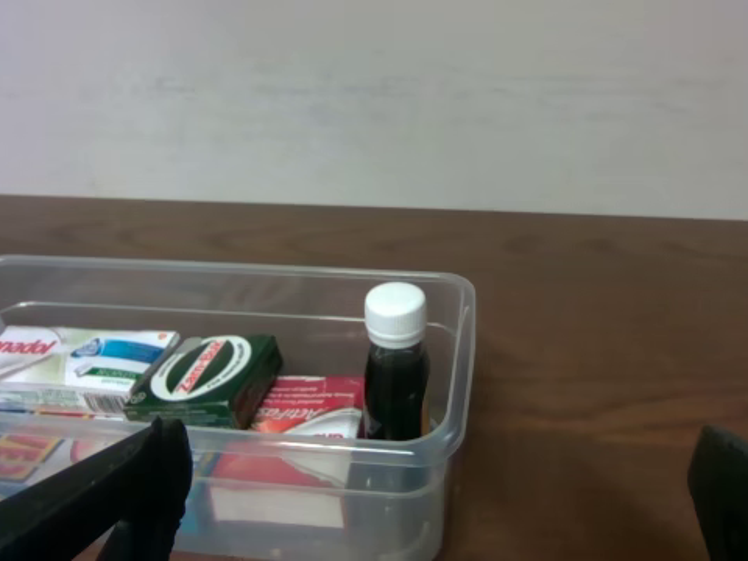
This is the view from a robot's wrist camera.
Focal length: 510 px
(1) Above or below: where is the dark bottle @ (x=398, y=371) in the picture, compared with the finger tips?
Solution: Above
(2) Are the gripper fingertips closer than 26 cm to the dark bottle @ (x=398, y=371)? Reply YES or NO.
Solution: YES
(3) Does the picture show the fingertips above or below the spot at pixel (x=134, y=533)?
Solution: Above
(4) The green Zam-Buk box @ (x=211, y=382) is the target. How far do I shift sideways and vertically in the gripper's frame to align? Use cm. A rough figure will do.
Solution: 13 cm to the left and 9 cm down
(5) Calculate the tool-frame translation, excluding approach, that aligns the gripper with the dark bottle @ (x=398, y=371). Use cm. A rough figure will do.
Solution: 2 cm to the left and 7 cm down
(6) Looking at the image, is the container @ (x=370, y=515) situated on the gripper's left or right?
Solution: Left
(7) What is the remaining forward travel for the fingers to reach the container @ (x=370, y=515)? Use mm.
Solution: ~88 mm
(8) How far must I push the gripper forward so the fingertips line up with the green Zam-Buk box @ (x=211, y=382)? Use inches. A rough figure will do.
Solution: ~6 in
